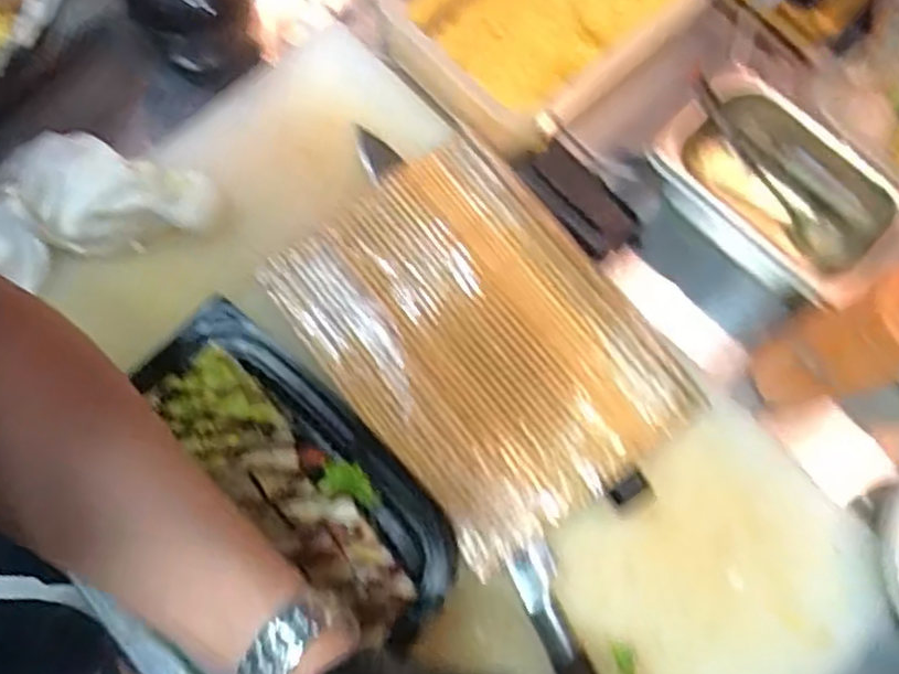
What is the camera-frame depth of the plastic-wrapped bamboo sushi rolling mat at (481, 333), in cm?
53.9
